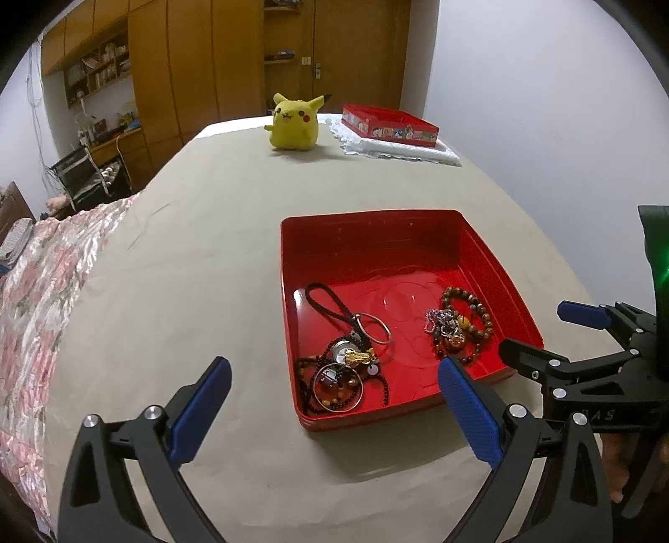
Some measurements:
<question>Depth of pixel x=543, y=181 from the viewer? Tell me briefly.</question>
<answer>32.3 inches from the camera.</answer>
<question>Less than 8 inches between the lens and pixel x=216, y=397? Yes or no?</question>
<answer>yes</answer>
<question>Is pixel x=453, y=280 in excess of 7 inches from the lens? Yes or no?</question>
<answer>yes</answer>
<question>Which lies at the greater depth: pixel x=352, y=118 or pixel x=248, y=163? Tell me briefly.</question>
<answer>That's pixel x=352, y=118.</answer>
